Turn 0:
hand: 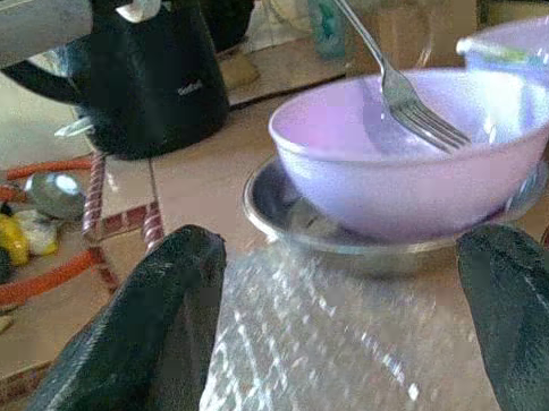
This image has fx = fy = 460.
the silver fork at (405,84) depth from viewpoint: 285 millimetres.
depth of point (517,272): 71 millimetres.
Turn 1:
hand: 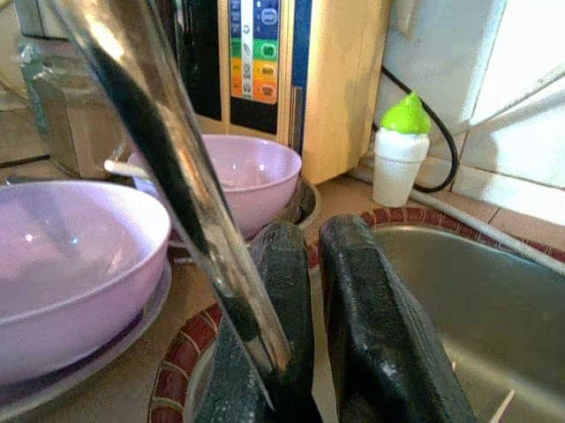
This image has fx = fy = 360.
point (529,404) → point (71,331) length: 406 millimetres.
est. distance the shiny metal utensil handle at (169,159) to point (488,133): 424 millimetres.
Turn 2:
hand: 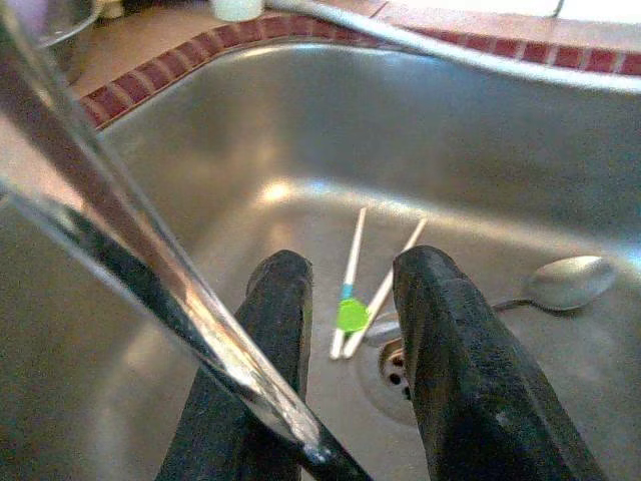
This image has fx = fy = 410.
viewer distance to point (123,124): 228 millimetres.
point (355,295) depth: 312 millimetres.
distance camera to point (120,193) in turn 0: 404 millimetres.
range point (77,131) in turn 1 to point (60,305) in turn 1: 287 millimetres.
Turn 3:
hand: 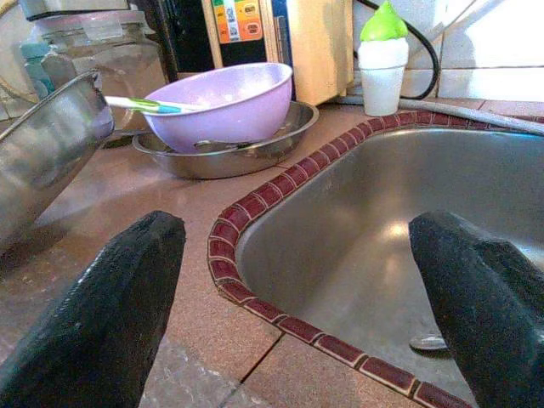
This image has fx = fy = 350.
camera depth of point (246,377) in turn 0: 188 millimetres.
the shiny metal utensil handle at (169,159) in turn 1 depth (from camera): 47 millimetres.
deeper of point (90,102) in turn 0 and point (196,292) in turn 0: Point (90,102) in turn 0.
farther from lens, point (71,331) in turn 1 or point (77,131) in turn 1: Point (77,131) in turn 1.
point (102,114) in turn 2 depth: 218 millimetres.
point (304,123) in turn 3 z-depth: 338 millimetres.
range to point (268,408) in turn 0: 172 millimetres.
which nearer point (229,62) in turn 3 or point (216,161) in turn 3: Point (216,161) in turn 3.
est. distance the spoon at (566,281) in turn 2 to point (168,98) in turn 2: 321 millimetres.
